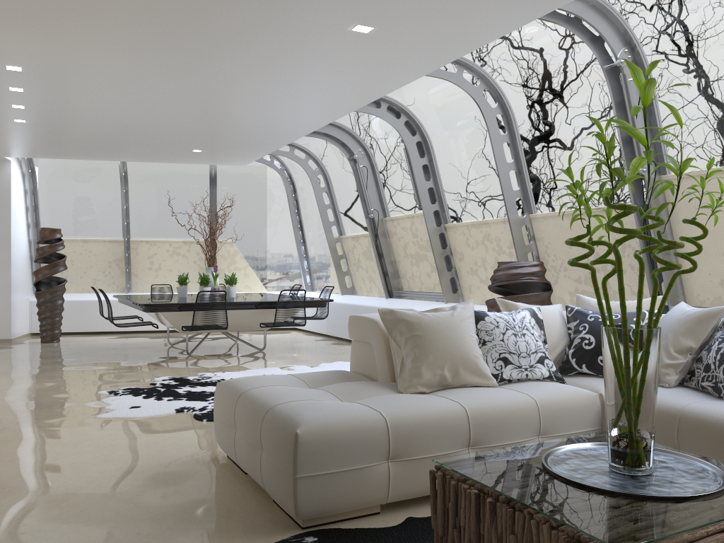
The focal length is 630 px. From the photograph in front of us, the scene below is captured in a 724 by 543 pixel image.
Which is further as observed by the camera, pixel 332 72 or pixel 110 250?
pixel 110 250

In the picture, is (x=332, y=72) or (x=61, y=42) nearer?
(x=61, y=42)

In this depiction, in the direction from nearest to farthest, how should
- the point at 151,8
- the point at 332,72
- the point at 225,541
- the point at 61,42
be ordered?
the point at 225,541 < the point at 151,8 < the point at 61,42 < the point at 332,72

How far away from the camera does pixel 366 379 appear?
3932mm

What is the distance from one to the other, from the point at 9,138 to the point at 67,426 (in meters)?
5.35

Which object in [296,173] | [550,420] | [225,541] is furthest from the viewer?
[296,173]

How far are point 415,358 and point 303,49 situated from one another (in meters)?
2.79

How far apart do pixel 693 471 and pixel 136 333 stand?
34.9ft

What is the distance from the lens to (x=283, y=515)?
9.62 ft

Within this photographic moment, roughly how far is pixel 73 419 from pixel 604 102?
5.11 metres

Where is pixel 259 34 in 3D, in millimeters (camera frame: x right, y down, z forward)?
(-765, -1764, 4662)

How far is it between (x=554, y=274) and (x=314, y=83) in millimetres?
3111

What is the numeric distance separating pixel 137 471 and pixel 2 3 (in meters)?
3.15

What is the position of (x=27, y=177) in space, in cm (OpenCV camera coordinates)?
(-566, -160, 1061)

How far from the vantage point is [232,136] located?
324 inches

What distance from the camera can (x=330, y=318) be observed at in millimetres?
10559

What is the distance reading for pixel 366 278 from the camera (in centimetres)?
1033

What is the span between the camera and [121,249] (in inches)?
454

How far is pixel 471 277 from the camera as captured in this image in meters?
7.80

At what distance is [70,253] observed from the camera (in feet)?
37.3

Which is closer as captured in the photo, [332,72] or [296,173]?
[332,72]

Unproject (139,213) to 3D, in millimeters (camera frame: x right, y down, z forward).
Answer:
(-4082, -1058, 11510)

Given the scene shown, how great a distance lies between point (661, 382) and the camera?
3592mm
